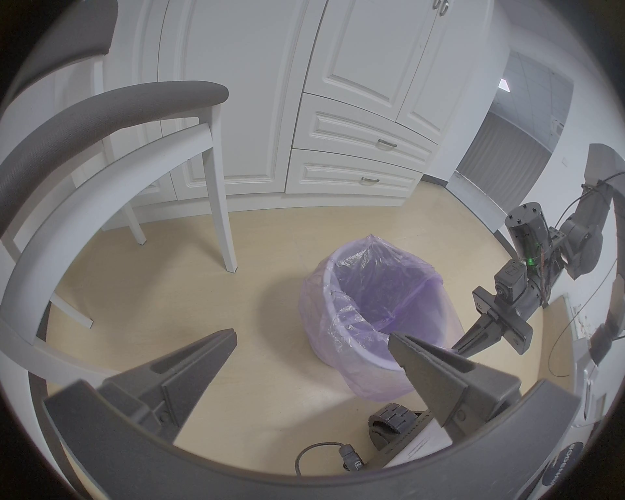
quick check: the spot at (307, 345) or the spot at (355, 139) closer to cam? spot at (307, 345)
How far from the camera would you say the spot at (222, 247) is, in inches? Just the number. 15.3
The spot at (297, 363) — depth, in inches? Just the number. 13.8
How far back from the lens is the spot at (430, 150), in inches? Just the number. 27.5
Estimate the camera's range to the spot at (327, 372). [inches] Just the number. 13.6
